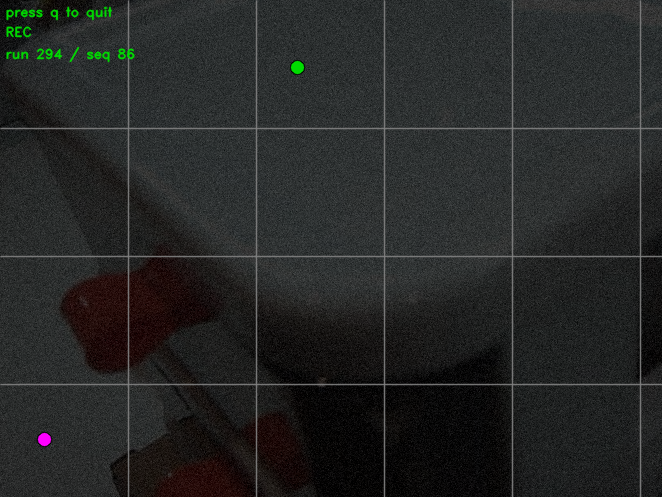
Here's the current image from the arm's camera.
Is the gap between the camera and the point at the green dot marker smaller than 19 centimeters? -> Yes.
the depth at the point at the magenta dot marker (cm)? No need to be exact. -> Approx. 42 centimeters.
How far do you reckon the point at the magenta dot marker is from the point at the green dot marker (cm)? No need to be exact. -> Approx. 37 centimeters.
